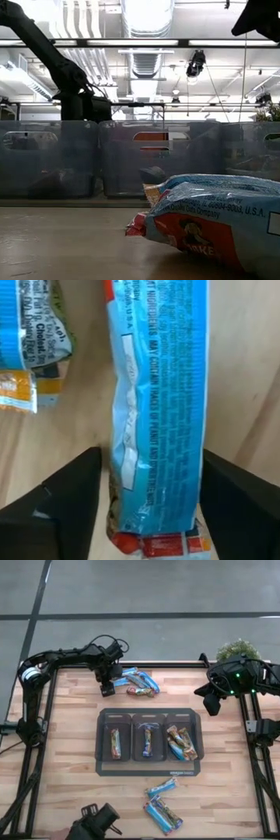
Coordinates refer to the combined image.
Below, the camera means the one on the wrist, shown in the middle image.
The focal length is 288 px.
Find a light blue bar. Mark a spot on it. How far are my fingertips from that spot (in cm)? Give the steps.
Where the fingertips would meet: at (147, 460), depth: about 11.0 cm
Light blue bar: at (158, 389), depth: about 8.0 cm
Forward = object depth - fingertip depth = 8.0 - 11.0 = -3.0 cm
Right of the fingertips: about 0.0 cm
Down from the fingertips: about -2.5 cm
Distance = sqrt(forward^2 + right^2 + down^2) = sqrt((-3.0)^2 + 0.0^2 + (-2.5)^2) = 3.9 cm
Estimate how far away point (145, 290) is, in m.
0.075
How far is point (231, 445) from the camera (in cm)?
11.0
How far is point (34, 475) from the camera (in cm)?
11.2
